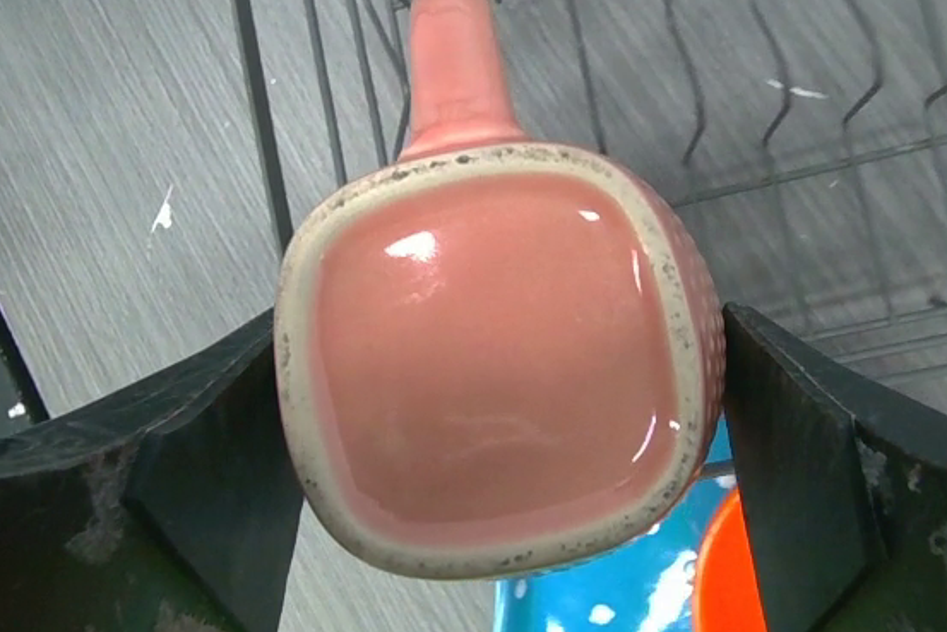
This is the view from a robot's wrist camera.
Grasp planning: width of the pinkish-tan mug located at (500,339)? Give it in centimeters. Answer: 5.3 centimeters
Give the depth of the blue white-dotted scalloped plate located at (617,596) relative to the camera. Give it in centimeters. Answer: 30.0 centimeters
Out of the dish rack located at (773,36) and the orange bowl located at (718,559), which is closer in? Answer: The orange bowl
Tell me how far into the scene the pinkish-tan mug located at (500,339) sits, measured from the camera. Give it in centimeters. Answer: 8.7 centimeters
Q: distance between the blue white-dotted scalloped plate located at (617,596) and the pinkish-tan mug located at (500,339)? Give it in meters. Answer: 0.254 meters
